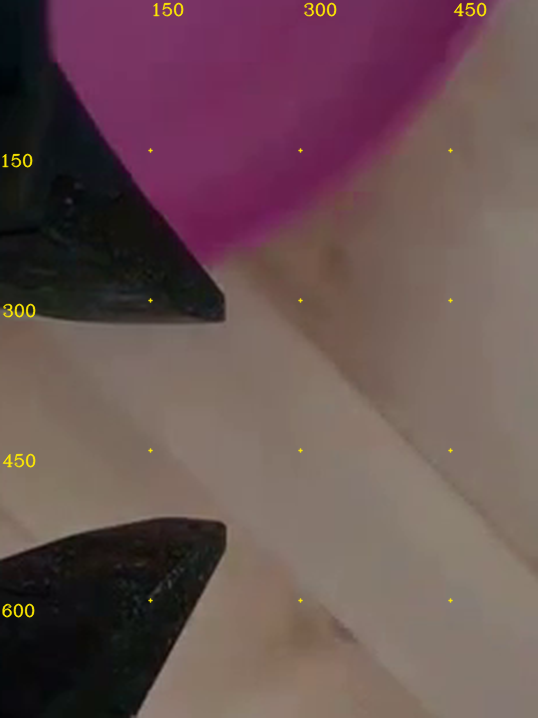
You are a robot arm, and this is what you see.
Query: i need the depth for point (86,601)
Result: 3.1in.
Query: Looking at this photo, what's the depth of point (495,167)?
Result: 6.0in.
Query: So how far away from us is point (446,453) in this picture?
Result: 6.8in.
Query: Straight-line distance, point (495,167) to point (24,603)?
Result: 4.8in.
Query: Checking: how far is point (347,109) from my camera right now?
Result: 5.8in.
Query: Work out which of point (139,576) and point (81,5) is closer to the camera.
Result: Point (139,576).
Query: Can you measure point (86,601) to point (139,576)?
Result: 0.3in.
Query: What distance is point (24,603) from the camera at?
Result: 3.1in.
